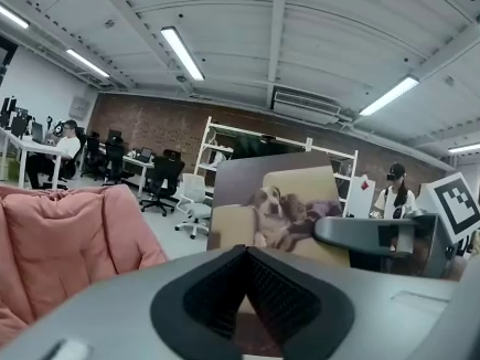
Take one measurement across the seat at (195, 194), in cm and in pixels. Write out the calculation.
Real size ≈ 82.5 cm
Edge pixels: (190, 227), (199, 176)
Size in the image = √((199 − 190)² + (227 − 176)²) = 52 px
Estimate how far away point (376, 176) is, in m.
3.357
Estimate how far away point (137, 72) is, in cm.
354.2
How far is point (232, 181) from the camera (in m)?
0.214
